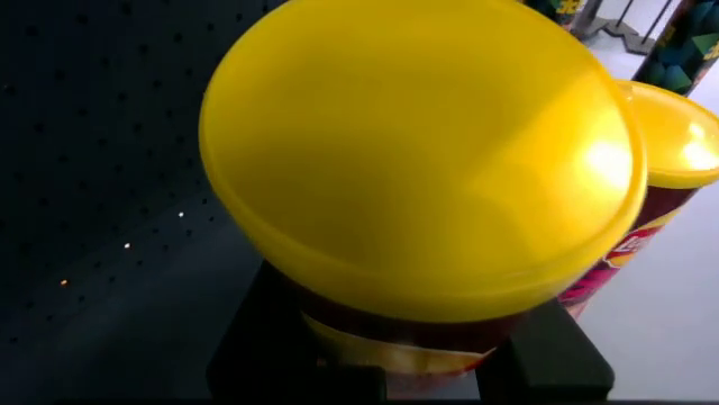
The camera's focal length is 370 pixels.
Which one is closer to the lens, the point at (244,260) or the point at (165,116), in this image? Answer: point at (165,116)
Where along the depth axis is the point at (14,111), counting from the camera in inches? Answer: 8.9
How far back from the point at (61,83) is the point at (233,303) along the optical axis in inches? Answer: 3.4
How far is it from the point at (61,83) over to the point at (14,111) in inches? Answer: 1.2
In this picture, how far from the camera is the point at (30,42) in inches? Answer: 8.5
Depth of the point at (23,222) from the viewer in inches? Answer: 10.1
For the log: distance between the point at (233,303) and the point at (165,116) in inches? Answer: 6.6
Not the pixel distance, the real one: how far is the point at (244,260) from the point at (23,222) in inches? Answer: 6.5
